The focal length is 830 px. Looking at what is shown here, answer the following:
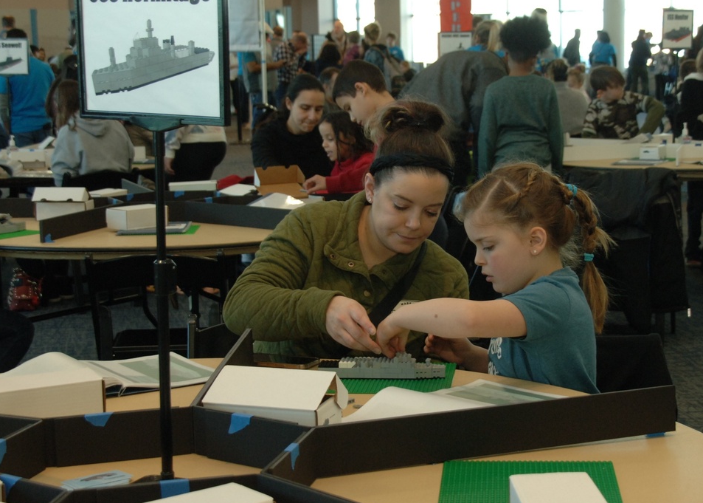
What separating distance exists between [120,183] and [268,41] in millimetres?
8668

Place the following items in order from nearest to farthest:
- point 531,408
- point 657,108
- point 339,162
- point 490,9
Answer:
1. point 531,408
2. point 339,162
3. point 657,108
4. point 490,9

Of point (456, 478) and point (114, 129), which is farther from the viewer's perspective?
point (114, 129)

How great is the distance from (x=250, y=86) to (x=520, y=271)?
10.3 metres

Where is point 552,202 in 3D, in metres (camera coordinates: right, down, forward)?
(0.42, -0.10, 1.72)

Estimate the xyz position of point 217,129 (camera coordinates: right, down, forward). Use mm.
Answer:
(-929, -842, 5734)

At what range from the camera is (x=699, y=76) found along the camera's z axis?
577 centimetres

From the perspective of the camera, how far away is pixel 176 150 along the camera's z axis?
220 inches

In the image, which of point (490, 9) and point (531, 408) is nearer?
point (531, 408)

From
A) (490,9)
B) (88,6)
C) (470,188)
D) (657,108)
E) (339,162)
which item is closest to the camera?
(88,6)

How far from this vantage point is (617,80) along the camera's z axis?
600 centimetres

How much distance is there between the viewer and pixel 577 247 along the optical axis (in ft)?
6.21

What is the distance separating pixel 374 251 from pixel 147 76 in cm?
108

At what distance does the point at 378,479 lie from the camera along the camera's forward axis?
1149mm

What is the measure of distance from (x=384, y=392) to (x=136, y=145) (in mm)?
4867

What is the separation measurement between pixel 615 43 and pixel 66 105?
14830 millimetres

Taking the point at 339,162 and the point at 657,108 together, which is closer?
the point at 339,162

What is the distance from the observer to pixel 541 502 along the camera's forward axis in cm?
80

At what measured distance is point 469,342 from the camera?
182 cm

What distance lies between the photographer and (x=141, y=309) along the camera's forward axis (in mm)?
4854

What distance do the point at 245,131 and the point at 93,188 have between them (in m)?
8.99

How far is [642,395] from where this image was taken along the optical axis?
128cm

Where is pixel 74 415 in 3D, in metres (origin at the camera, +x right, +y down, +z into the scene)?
(-0.40, 0.24, 1.21)
